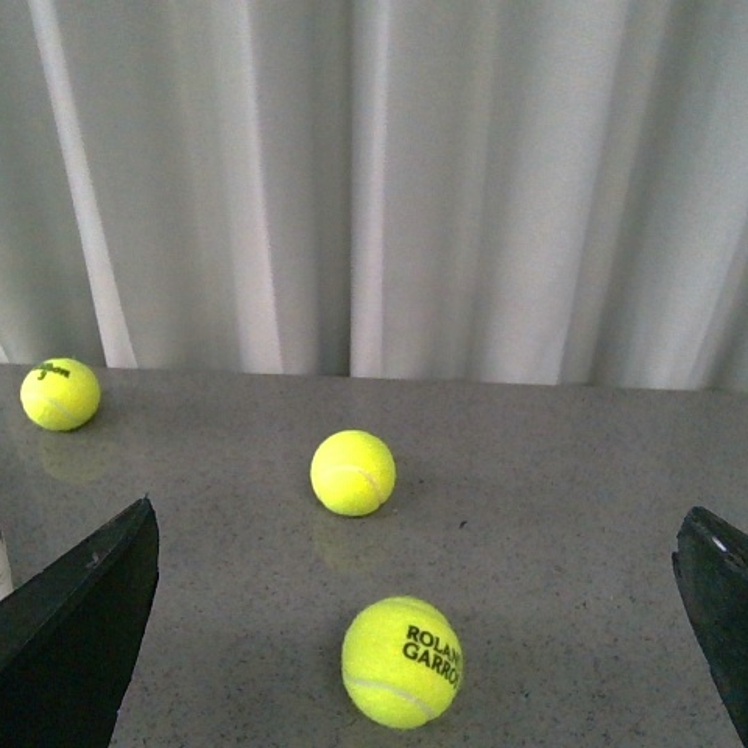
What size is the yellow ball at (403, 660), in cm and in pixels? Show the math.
Physical size ≈ 6.4 cm
Endpoints: (346, 689), (455, 635)
Size in pixels = √((455 - 346)² + (689 - 635)²) = 122 px
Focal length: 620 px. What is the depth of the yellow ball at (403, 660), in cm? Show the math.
Depth = focal length × physical size / size in pixels = 620 × 6.4 / 122 = 32.5 cm
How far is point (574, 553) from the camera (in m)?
0.470
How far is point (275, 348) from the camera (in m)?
0.682
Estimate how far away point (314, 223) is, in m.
0.630
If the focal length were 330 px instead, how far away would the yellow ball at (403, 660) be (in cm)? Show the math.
Depth = focal length × physical size / size in pixels = 330 × 6.4 / 122 = 17.3 cm
